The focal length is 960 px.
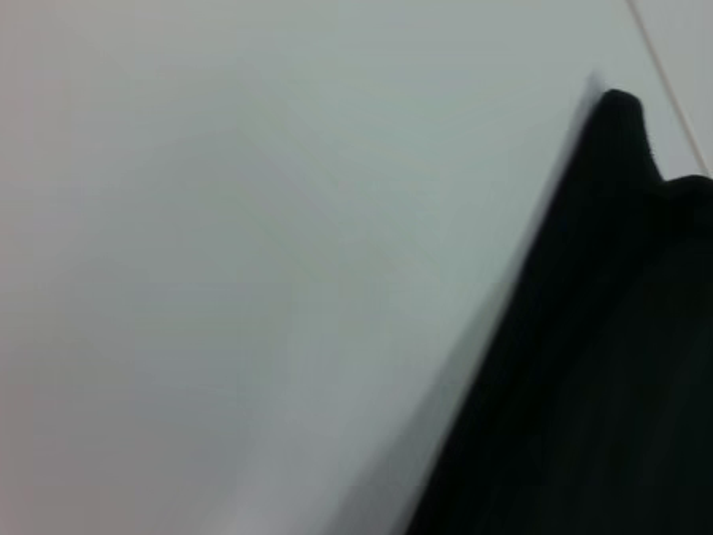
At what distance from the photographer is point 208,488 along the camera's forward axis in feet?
0.544

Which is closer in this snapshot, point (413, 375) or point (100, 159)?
point (100, 159)

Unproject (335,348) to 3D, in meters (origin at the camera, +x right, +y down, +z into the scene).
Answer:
(-0.004, 0.016, 0.192)

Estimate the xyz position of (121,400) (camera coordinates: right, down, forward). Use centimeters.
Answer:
(-3.8, 2.1, 15.4)

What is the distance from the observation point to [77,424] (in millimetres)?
147

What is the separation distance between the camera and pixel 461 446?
212 millimetres

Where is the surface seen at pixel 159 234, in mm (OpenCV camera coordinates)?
(-33, -6, 162)

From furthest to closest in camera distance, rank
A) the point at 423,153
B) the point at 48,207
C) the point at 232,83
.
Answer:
the point at 423,153, the point at 232,83, the point at 48,207

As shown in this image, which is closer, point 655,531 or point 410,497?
point 410,497

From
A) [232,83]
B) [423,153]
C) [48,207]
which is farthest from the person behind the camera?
[423,153]

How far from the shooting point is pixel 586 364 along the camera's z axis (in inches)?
9.08

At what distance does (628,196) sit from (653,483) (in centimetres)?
7.8

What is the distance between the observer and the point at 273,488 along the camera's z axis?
17.7 cm

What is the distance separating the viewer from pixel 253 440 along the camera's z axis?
0.570 feet

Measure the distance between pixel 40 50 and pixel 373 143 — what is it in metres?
0.079

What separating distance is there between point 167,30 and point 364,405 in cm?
8.3

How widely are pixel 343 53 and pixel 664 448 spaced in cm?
13.6

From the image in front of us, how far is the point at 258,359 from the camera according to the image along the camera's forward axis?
6.93 inches

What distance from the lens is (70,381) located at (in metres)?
0.147

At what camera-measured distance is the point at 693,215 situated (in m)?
0.266

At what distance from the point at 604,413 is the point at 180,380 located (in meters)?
0.112

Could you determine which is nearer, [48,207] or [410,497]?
[48,207]

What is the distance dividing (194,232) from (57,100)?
3.2 cm
